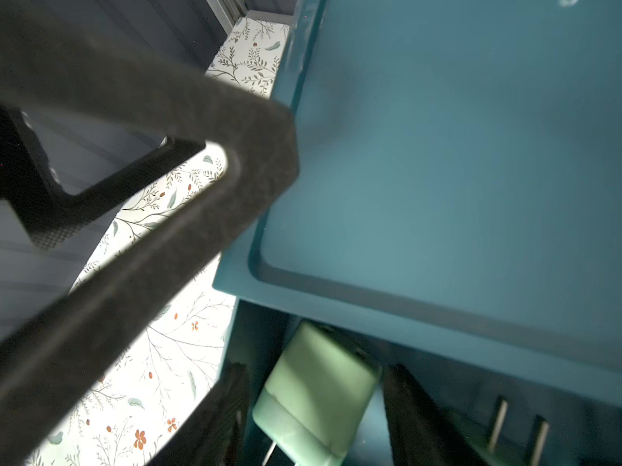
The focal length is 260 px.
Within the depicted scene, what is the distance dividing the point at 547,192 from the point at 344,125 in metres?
0.060

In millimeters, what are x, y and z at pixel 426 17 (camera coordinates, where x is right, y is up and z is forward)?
(40, 69, 87)

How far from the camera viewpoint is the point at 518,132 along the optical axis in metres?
0.073

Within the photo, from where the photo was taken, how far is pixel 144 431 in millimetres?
322

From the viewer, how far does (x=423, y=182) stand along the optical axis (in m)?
0.076

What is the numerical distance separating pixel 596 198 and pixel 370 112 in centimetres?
6.5

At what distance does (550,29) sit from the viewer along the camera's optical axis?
0.077m

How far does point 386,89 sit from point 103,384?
0.466 meters

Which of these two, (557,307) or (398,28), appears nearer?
(557,307)

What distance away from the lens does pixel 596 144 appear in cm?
6.8

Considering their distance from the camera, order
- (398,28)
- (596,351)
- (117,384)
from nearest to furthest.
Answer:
1. (596,351)
2. (398,28)
3. (117,384)

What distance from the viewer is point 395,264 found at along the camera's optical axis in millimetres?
72

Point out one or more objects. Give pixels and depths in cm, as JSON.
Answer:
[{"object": "mint green plug", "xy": [316, 392], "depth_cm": 10.4}]

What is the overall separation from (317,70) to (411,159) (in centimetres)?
4.4

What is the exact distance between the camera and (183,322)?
345mm

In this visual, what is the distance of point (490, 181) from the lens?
0.235 ft

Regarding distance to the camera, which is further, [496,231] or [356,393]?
[356,393]

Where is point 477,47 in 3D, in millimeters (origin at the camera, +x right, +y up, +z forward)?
(53, 55, 81)
